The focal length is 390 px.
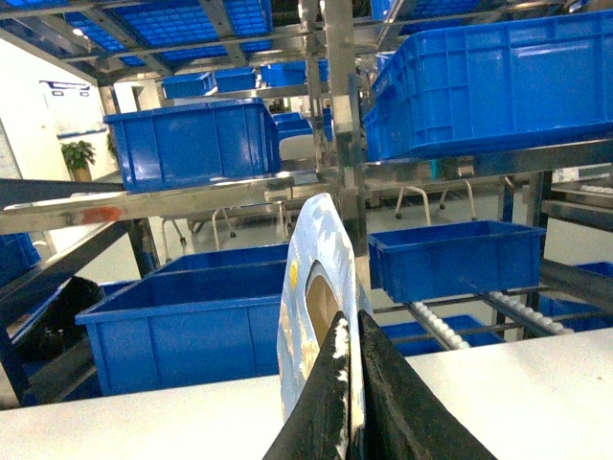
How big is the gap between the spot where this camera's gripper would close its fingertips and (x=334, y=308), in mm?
28

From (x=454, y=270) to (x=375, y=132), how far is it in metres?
0.498

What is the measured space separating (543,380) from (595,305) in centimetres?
52.5

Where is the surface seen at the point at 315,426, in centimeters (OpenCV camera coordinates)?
(0.0, 3.1, 6.3)

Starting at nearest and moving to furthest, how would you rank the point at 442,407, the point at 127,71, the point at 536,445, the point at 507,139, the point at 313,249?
the point at 442,407, the point at 313,249, the point at 536,445, the point at 507,139, the point at 127,71

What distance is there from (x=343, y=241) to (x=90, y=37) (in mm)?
1113

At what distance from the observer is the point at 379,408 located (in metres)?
0.076

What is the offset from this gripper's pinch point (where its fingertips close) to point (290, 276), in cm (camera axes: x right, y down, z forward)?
(-1.9, -0.5, 7.5)

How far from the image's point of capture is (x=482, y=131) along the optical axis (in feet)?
1.880

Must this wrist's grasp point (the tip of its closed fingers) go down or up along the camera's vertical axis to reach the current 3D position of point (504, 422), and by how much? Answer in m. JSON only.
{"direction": "down", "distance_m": 0.239}

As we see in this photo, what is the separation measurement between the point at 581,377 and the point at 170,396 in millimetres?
672

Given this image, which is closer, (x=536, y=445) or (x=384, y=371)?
(x=384, y=371)

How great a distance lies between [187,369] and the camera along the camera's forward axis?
0.744 meters

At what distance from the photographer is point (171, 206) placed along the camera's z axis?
1.988 feet

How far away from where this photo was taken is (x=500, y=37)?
55.9 centimetres

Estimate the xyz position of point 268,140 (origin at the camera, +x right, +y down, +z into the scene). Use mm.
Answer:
(-112, -238, 943)

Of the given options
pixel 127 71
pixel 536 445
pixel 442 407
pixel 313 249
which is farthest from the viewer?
pixel 127 71

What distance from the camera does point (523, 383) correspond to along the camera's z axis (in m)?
0.598

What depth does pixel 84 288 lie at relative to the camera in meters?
1.194

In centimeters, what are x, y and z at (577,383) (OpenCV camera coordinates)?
(40.5, 22.7, 58.6)

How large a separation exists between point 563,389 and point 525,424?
0.339ft

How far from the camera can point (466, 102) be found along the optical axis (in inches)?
22.41

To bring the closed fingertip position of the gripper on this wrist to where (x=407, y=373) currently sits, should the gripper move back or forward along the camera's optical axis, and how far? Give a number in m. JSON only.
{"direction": "back", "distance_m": 0.026}

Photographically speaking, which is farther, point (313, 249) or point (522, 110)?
point (522, 110)

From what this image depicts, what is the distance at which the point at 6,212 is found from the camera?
602mm

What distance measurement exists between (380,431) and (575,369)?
0.697 meters

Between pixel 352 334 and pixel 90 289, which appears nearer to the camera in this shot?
pixel 352 334
